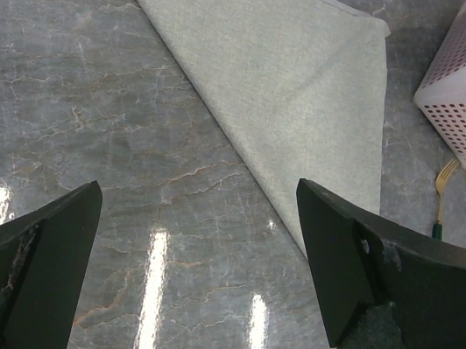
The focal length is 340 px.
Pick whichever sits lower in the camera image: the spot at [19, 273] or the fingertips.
the spot at [19, 273]
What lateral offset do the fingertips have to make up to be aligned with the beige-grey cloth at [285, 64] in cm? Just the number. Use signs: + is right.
11.0
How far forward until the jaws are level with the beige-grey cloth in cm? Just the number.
28.2
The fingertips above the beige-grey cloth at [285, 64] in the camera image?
no
